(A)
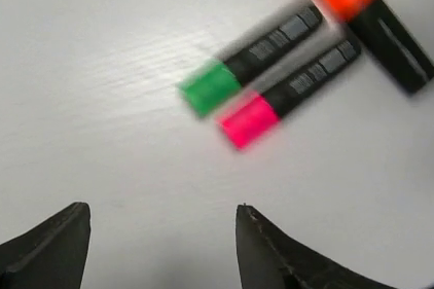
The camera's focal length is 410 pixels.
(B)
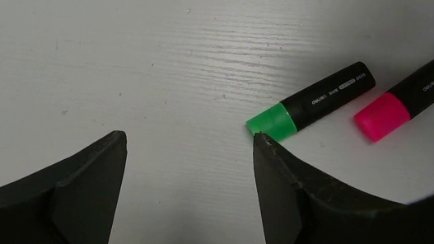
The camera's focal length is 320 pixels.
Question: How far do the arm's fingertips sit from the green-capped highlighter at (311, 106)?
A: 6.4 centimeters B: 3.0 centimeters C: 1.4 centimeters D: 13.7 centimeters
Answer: D

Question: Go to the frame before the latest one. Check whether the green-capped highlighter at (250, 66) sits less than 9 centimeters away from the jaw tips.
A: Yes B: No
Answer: B

